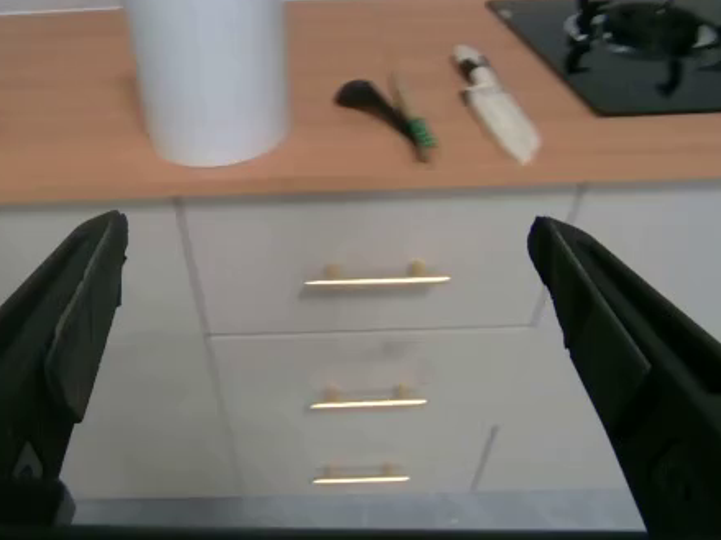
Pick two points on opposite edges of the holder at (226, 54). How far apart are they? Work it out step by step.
Actual size ≈ 12.3 cm
Opposite edges: (136, 60), (285, 51)
Size in the image = √((285 − 136)² + (60 − 51)²) = 149 px
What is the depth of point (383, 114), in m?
0.52
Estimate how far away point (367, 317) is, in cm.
58.9
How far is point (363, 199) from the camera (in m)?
0.48
